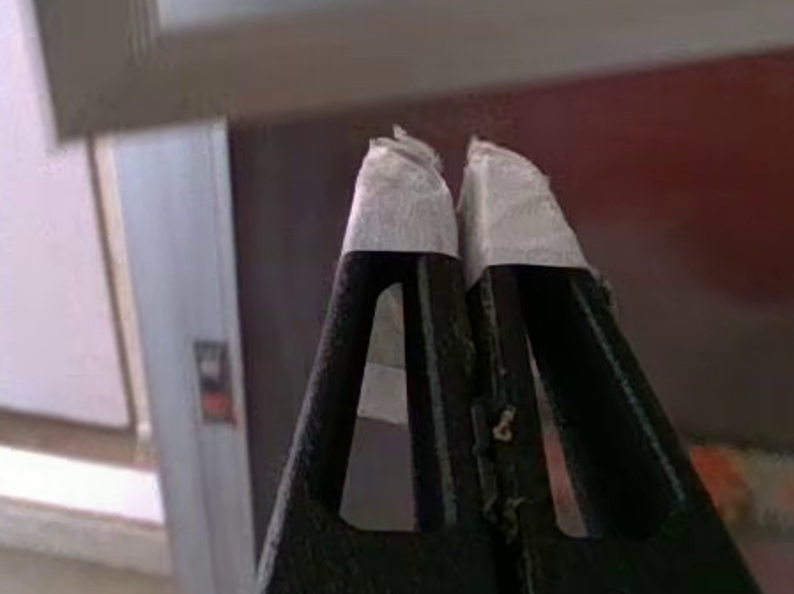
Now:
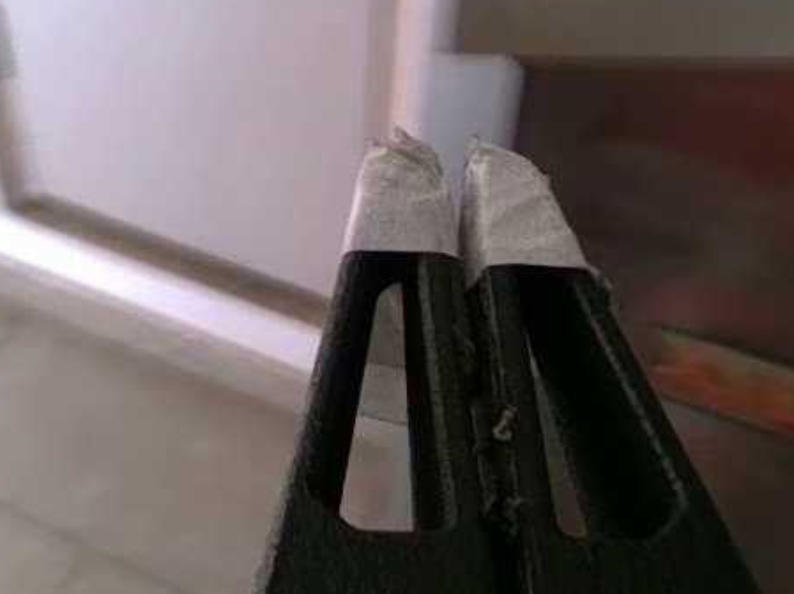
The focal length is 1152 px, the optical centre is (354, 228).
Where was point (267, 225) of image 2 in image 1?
out of view
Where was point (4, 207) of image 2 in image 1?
out of view
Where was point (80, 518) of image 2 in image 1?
out of view
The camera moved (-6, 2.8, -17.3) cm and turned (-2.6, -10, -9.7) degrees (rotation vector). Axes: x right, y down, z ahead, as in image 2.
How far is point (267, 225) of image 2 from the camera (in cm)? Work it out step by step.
Same point in image 1: out of view, so can't triangulate
Depth ~ 138.6 cm
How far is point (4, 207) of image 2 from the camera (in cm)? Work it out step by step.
Same point in image 1: out of view, so can't triangulate
Depth ~ 154.2 cm
